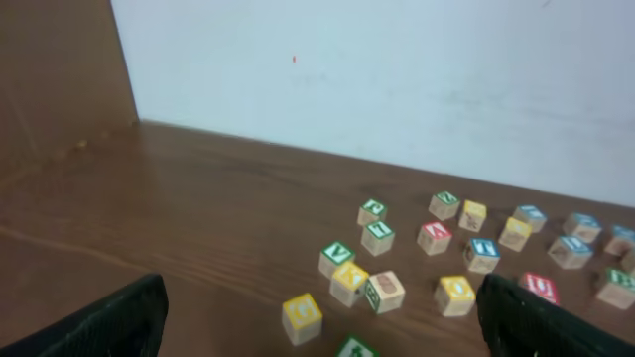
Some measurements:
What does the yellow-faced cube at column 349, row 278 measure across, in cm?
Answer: Looks like 4.2cm.
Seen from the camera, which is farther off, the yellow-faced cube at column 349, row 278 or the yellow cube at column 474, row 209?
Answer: That's the yellow cube.
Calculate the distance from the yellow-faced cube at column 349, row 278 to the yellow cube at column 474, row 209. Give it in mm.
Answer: Somewhere around 239mm.
